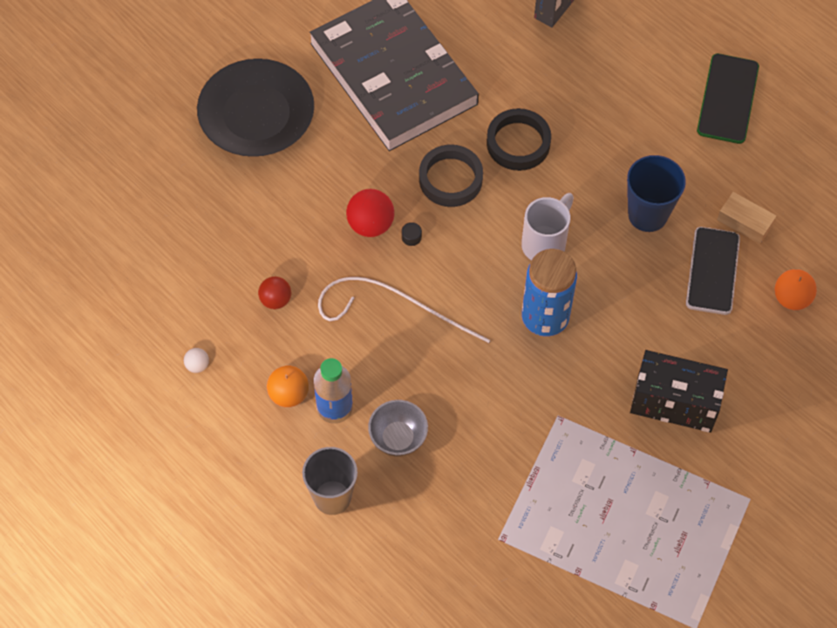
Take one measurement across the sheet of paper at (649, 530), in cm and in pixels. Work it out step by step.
Real size ≈ 29.7 cm
Edges: (528, 476), (723, 564)
Size in pixels = sqrt((723 - 528)^2 + (564 - 476)^2) = 214 px
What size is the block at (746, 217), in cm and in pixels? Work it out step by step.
Real size ≈ 7.6 cm
Edges: (724, 205), (768, 230)
Size in pixels = sqrt((768 - 724)^2 + (230 - 205)^2) = 51 px
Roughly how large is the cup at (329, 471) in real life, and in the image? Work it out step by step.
Real size ≈ 9.0 cm
Edges: (318, 449), (347, 507)
Size in pixels = sqrt((347 - 318)^2 + (507 - 449)^2) = 65 px
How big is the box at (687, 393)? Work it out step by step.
Real size ≈ 12.2 cm
Edges: (636, 381), (721, 401)
Size in pixels = sqrt((721 - 636)^2 + (401 - 381)^2) = 87 px
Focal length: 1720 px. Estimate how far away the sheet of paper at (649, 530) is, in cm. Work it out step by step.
Depth = focal length * real size / size in pixels = 1720 * 29.7 / 214 = 238.7 cm
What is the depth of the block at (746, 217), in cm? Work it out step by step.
Depth = focal length * real size / size in pixels = 1720 * 7.6 / 51 = 256.3 cm
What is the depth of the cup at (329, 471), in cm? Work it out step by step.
Depth = focal length * real size / size in pixels = 1720 * 9.0 / 65 = 238.2 cm
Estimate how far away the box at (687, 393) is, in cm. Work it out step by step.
Depth = focal length * real size / size in pixels = 1720 * 12.2 / 87 = 241.2 cm
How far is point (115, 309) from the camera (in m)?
2.567
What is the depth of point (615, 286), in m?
2.589
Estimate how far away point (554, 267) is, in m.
2.432
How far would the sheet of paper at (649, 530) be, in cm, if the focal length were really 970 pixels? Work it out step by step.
Depth = focal length * real size / size in pixels = 970 * 29.7 / 214 = 134.6 cm
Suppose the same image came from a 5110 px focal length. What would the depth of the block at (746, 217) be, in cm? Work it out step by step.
Depth = focal length * real size / size in pixels = 5110 * 7.6 / 51 = 761.5 cm
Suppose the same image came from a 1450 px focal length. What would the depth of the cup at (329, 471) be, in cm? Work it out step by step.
Depth = focal length * real size / size in pixels = 1450 * 9.0 / 65 = 200.8 cm
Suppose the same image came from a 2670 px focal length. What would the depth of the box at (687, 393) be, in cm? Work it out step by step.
Depth = focal length * real size / size in pixels = 2670 * 12.2 / 87 = 374.4 cm
